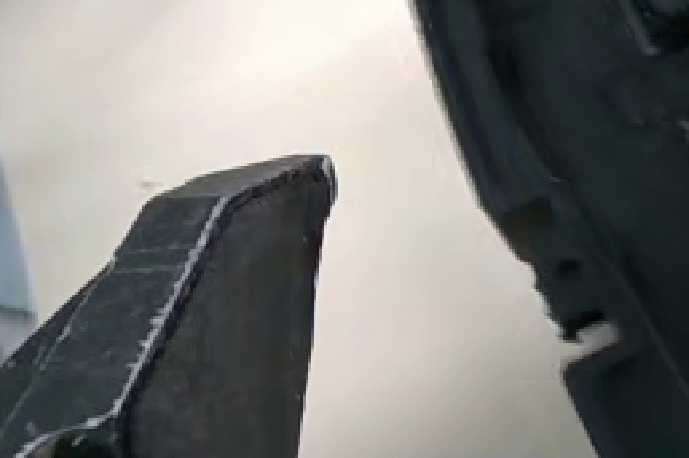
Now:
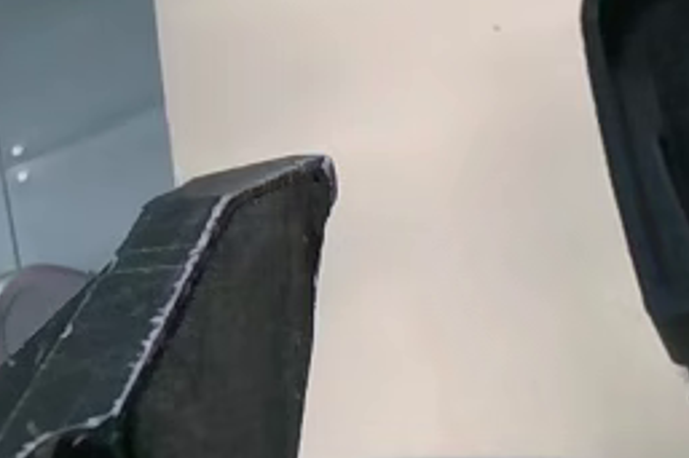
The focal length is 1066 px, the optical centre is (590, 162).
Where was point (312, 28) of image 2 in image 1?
out of view
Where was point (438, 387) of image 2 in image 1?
hidden
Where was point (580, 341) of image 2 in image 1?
[428, 256]
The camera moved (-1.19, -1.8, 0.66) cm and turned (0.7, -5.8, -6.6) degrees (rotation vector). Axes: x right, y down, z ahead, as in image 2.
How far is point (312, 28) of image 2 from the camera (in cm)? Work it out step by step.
Same point in image 1: out of view, so can't triangulate
Depth ≈ 29.4 cm
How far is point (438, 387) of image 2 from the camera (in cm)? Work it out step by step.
Same point in image 1: hidden, so can't triangulate
Depth ≈ 22.6 cm
